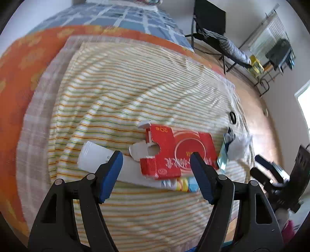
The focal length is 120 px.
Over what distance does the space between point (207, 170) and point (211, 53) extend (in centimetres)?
181.8

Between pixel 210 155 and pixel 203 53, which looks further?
pixel 203 53

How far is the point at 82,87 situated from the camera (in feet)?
0.574

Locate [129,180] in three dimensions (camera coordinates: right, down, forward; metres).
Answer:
(-0.033, 0.074, 0.136)

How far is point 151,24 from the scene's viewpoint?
1.709ft

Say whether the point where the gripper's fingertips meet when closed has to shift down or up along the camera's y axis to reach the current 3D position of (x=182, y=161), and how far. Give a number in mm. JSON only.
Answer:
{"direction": "down", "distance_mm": 20}

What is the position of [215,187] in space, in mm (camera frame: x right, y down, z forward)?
(39, 43, 63)

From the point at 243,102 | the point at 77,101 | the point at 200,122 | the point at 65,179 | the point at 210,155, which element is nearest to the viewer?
the point at 65,179

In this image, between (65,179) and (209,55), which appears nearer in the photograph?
(65,179)

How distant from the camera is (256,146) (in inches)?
38.16

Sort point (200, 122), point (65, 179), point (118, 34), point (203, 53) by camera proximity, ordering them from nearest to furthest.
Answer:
point (65, 179)
point (200, 122)
point (118, 34)
point (203, 53)

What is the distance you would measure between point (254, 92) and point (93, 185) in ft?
9.223

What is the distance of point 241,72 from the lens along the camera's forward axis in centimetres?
189.3

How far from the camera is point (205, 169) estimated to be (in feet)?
0.267

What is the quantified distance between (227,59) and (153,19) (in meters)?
1.682

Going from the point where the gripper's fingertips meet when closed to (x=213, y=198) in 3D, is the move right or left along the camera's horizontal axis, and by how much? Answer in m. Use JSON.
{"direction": "right", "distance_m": 0.036}

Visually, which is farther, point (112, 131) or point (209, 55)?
point (209, 55)

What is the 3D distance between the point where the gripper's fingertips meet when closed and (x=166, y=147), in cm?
3.4

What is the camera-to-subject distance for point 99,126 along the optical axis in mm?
164

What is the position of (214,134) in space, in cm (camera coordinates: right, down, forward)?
(13.9, 2.8, 25.7)

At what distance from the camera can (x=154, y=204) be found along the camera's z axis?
0.147 m

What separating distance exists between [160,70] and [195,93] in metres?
0.106

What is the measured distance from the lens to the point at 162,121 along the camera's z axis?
21.2cm

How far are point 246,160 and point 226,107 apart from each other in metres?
0.185

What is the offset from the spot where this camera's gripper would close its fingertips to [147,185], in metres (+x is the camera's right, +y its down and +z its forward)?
(-0.010, 0.049, 0.011)

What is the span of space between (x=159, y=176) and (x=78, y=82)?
201mm

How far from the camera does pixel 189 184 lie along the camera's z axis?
0.164 m
